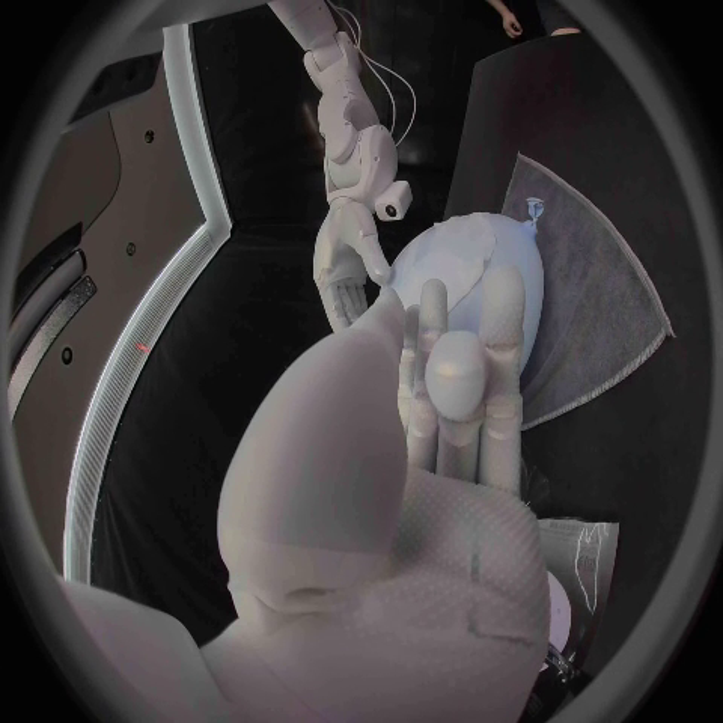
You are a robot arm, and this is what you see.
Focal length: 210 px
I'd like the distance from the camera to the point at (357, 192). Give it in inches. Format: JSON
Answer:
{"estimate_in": 8.6}
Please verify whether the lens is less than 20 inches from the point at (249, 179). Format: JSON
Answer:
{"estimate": false}
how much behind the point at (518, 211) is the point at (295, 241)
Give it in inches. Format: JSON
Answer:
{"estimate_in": 41.9}
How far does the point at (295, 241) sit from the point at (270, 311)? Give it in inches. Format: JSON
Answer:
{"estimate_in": 19.4}
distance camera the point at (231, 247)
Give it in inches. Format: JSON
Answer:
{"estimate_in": 52.6}
